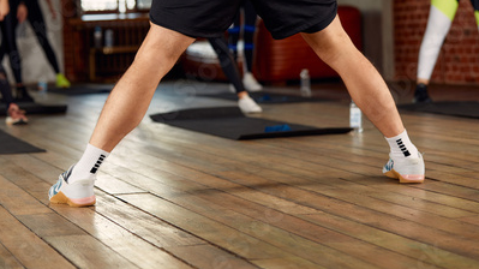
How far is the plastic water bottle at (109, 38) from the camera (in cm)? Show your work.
Edge pixels: (109, 28), (109, 47)
True size ≈ 23.0 cm
Apparent size = 47 − 28 = 19 px
Focal length ≈ 910 px
Distance from the camera = focal length × true size ÷ apparent size = 910 × 23.0 ÷ 19 = 1101.6 cm
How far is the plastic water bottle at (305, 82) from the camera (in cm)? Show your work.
Edge pixels: (303, 68), (306, 97)
True size ≈ 25.0 cm
Apparent size = √((306 − 303)² + (97 − 68)²) = 29 px
Distance from the camera = focal length × true size ÷ apparent size = 910 × 25.0 ÷ 29 = 784.5 cm
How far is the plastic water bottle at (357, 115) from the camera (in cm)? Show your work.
Edge pixels: (353, 102), (355, 130)
True size ≈ 14.6 cm
Apparent size = √((355 − 353)² + (130 − 102)²) = 28 px
Distance from the camera = focal length × true size ÷ apparent size = 910 × 14.6 ÷ 28 = 474.5 cm
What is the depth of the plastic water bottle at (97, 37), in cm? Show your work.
Edge pixels: (97, 26), (97, 48)
True size ≈ 26.7 cm
Apparent size = 48 − 26 = 22 px
Distance from the camera = focal length × true size ÷ apparent size = 910 × 26.7 ÷ 22 = 1104.4 cm
